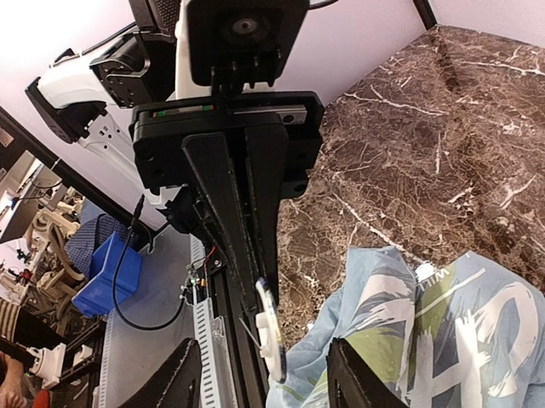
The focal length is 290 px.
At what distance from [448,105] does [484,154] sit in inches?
5.34

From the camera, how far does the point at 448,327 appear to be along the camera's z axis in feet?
0.714

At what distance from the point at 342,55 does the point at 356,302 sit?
1.987 ft

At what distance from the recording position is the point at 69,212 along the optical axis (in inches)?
43.21

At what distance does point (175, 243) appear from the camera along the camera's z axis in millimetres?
709

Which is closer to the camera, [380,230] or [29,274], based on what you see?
[380,230]

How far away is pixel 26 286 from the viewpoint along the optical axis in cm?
226.4

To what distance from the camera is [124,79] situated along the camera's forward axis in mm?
209

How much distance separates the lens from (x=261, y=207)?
0.390ft

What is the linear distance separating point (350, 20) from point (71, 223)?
130.7cm

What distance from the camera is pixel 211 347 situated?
0.430m

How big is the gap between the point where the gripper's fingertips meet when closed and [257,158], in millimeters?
77

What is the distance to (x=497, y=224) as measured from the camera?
0.265 metres

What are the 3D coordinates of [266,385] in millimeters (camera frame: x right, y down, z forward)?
(3, 237, 331)

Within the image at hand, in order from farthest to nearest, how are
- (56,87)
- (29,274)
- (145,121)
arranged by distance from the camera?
1. (29,274)
2. (56,87)
3. (145,121)

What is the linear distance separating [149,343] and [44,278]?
7.270ft

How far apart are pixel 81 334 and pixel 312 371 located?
2.784ft

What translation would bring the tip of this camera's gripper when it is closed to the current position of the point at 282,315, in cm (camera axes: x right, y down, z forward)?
(2.4, 10.5, 29.6)

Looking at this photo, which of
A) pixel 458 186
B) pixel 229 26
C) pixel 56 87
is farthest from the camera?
pixel 458 186

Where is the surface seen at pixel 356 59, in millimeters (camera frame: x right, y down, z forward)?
(234, -371, 657)

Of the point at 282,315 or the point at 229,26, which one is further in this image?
the point at 282,315

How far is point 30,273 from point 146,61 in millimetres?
3475

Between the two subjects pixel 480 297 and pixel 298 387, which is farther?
pixel 480 297

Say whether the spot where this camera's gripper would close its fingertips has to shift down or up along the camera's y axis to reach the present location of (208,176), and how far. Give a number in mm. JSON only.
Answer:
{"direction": "up", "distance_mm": 63}

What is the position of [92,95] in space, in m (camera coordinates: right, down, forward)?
(-0.190, -0.120, 0.268)

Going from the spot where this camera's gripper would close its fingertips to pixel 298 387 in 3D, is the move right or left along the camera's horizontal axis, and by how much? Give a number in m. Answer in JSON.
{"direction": "right", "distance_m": 0.022}

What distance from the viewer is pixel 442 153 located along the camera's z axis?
0.375m
